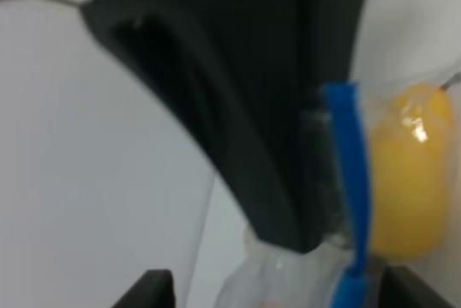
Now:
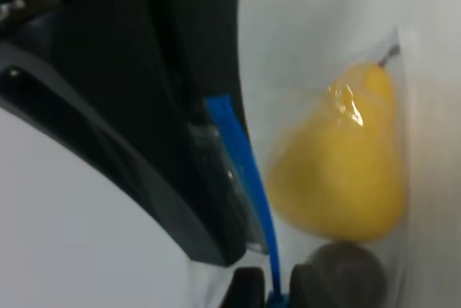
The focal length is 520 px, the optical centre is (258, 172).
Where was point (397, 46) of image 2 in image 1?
[460, 74]
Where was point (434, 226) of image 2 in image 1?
out of view
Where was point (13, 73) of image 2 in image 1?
[138, 22]
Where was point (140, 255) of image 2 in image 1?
[149, 234]
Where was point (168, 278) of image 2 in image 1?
[171, 262]
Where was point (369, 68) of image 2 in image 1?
[433, 89]
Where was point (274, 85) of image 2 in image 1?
hidden
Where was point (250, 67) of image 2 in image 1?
hidden
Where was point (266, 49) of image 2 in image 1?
hidden
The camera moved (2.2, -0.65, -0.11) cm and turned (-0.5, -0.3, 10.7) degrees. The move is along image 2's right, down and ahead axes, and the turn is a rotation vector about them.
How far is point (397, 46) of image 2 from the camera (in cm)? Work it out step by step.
In image 1: (460, 74)
Lens distortion: small
Corrected for the turn = (460, 74) rotated by (0.5, 0.3, -10.7) degrees = (441, 33)
Disparity in x = 441 - 397 = 44 px
Pixels from centre = 441 - 258 = 183 px
Depth = (focal length * move right - pixels from centre * move ahead) / disparity = (520 * 2.2 - 183 * (-0.11)) / 44 = (1144 - (-20.13)) / 44 = 1164.13 / 44 = 26.5 cm
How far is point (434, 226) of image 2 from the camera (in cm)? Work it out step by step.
In image 1: out of view, so can't triangulate
Depth by eye: about 24.6 cm
